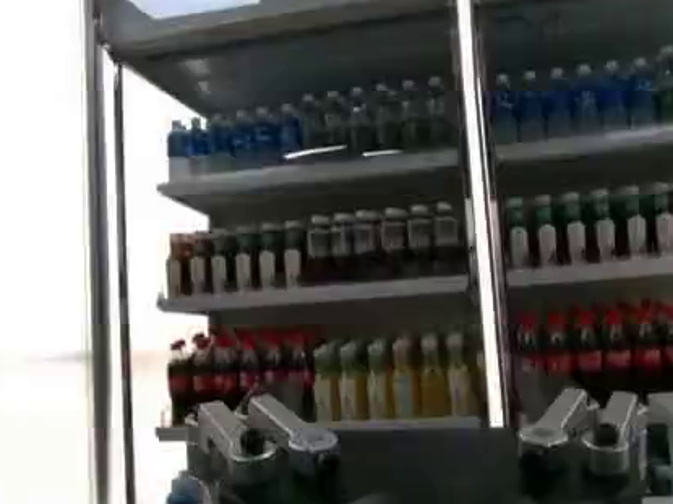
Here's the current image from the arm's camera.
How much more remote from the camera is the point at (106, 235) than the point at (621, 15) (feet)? About 3.1 feet
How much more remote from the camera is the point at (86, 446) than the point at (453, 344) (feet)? About 3.3 feet
